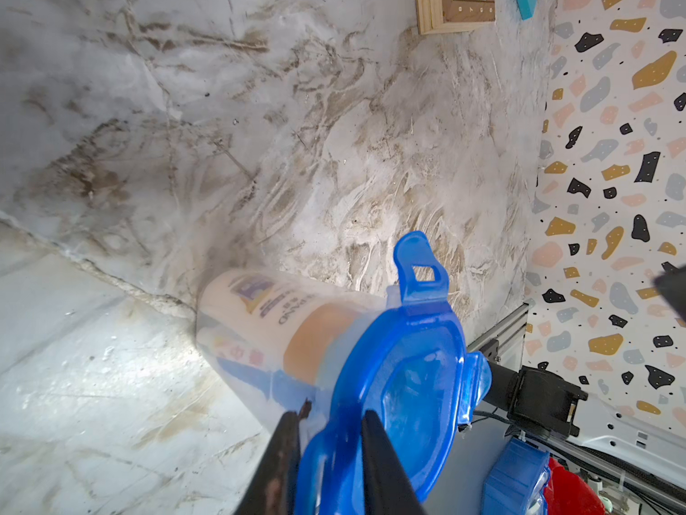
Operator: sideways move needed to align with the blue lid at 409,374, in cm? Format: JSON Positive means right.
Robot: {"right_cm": 3}
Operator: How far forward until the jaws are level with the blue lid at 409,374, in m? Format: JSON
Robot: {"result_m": 0.02}
